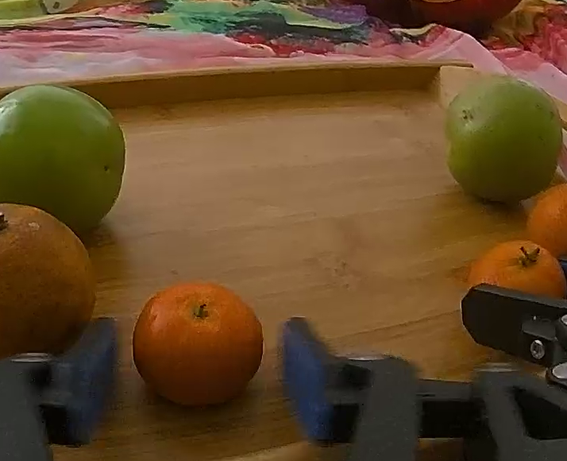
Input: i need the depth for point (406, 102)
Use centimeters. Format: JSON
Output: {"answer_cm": 35.0}
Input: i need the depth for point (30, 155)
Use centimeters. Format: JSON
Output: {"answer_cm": 18.5}
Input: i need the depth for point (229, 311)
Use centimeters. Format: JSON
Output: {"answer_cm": 15.7}
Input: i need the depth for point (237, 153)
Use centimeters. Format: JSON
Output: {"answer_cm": 28.1}
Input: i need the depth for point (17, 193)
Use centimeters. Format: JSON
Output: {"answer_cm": 18.6}
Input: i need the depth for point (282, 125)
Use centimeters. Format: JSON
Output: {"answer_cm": 30.8}
